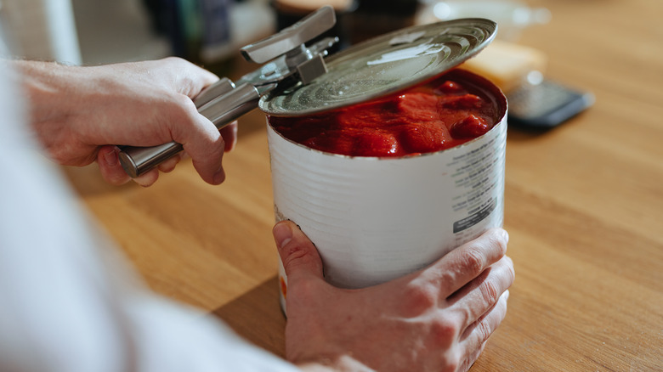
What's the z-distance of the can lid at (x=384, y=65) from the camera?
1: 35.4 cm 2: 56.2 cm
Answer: 2
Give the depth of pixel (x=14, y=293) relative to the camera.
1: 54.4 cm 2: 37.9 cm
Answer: 2
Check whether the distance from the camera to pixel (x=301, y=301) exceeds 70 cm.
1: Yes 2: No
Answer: 2
